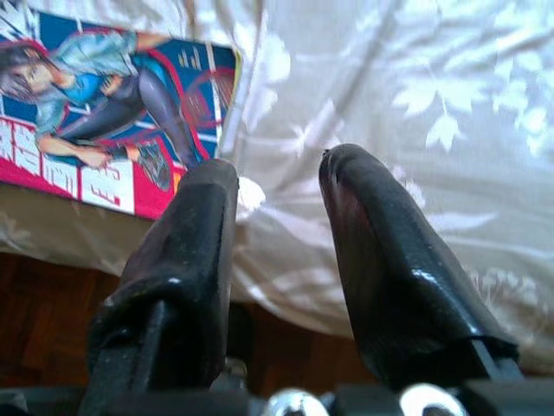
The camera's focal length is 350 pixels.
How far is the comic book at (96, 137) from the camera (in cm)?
28.2
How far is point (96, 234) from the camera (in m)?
0.286
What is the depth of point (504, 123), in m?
0.275
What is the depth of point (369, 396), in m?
0.051
